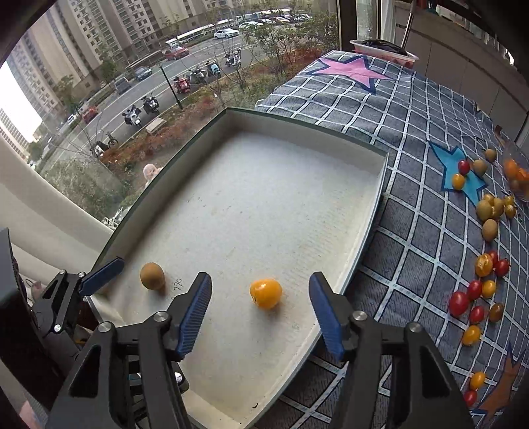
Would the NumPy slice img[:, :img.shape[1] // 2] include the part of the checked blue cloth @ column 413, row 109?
No.
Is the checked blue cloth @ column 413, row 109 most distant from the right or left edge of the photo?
Left.
